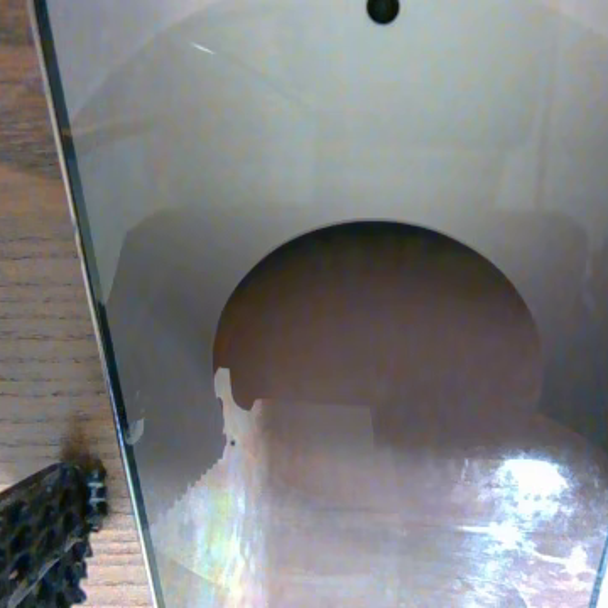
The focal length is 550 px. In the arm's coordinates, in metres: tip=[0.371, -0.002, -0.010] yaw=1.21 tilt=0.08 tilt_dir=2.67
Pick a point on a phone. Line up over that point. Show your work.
Phone: pixel (390, 179)
Spot straight below the gripper: (368, 498)
Gap right in the picture: about 0.003 m
Gap up in the picture: about 0.055 m
Picture right, in the arm's axes = (cos(yaw), sin(yaw)) = (cos(1.21), sin(1.21)) = (0.353, 0.936)
Picture up, in the arm's axes = (-sin(yaw), cos(yaw)) = (-0.936, 0.353)
Move = gap right * picture right + gap up * picture up = 0.003 * (0.353, 0.936) + 0.055 * (-0.936, 0.353) = (-0.050, 0.022) m
New position = tip + move = (0.371, -0.002) + (-0.050, 0.022) = (0.321, 0.020) m
Distance to move = sqrt((-0.050)^2 + 0.022^2) = 0.055 m
Lined up to begin with (within 0.02 m)? 0.055 >= 0.02, so no
